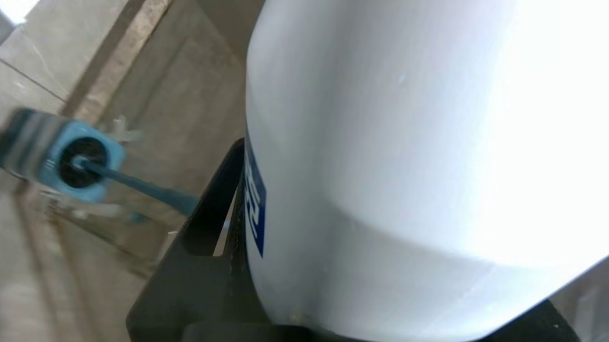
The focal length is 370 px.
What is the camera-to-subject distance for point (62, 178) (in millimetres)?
526

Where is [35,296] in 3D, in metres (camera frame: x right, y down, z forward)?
(-0.508, 0.237, 0.690)

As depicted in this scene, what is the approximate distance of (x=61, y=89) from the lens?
25.91 inches

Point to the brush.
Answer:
(141, 187)

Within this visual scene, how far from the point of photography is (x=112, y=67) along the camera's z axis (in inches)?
26.85

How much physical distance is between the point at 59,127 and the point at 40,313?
0.40m

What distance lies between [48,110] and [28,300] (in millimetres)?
356

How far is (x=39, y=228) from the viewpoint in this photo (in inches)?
25.76

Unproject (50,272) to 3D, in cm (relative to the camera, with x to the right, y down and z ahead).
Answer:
(-46.6, 18.6, 67.3)

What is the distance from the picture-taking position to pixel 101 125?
679 mm

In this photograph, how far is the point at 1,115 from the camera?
59.0cm

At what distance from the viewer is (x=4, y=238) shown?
628mm

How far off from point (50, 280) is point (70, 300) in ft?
0.21

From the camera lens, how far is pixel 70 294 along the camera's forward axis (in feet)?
2.34

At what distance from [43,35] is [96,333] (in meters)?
0.59
